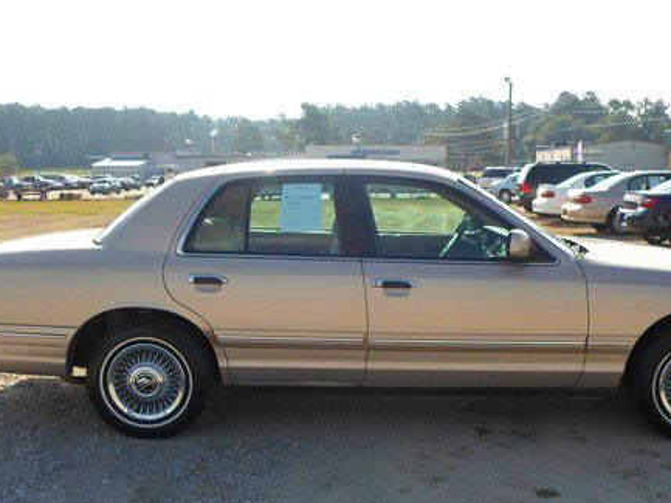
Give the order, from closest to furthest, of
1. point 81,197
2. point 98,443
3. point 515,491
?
point 515,491 < point 98,443 < point 81,197

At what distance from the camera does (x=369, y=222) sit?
4521 mm

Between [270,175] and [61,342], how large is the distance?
1596 millimetres

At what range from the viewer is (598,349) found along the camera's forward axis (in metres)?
4.35

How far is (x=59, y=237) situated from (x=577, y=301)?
3.41 m

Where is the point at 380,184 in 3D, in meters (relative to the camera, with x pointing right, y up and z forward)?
(0.28, 0.40, 4.61)

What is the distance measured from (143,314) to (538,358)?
235 centimetres

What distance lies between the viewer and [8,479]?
403 centimetres

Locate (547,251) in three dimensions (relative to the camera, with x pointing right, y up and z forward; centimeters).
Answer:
(125, 0, 438)

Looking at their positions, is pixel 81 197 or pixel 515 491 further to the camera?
pixel 81 197

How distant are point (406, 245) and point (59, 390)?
2.81 m

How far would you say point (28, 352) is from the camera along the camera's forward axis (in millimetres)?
4541

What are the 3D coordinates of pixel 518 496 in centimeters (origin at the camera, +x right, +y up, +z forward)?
(93, -125, 375)

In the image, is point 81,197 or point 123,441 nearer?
point 123,441

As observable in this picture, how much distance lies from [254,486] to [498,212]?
82.9 inches

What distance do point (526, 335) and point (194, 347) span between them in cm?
194

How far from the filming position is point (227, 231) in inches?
180

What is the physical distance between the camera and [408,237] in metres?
4.78

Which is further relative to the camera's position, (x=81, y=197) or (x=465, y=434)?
(x=81, y=197)

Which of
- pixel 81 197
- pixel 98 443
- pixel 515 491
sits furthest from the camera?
pixel 81 197

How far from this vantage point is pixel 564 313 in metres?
4.31

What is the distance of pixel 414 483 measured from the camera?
391 cm

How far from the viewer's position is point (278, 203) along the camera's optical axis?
4.66 meters
